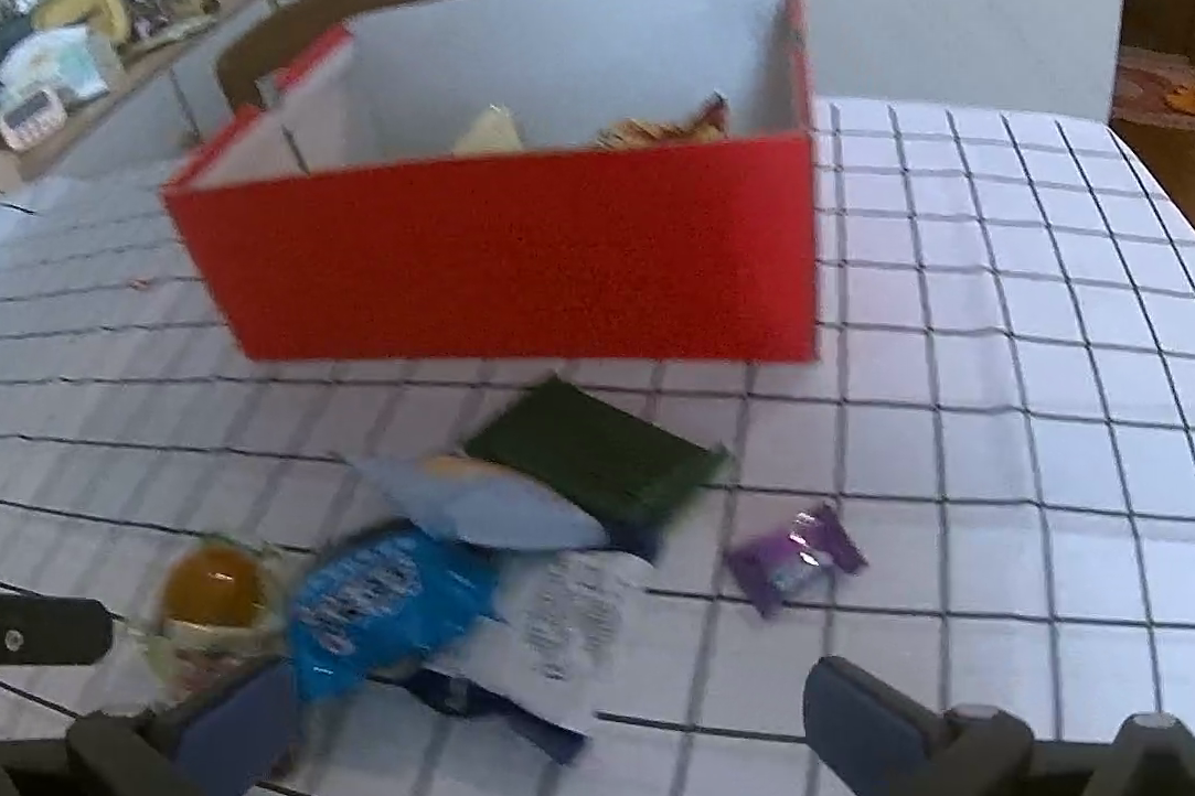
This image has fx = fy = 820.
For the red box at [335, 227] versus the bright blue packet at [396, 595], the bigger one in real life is the red box.
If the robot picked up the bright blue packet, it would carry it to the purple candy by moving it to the right in the frame.
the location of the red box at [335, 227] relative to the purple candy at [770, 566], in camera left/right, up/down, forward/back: 16.1 centimetres left, 13.1 centimetres up and 5.2 centimetres forward
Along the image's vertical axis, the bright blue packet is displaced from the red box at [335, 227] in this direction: down.
